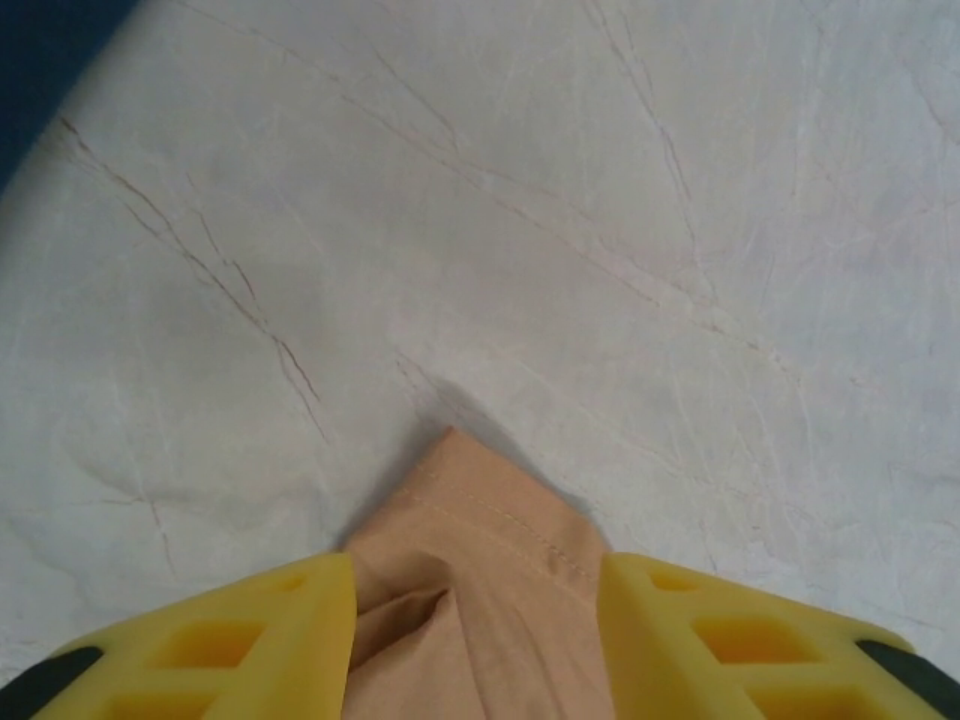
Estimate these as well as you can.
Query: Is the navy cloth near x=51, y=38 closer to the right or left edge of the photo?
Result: Left.
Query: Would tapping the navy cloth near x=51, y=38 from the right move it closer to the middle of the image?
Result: No.
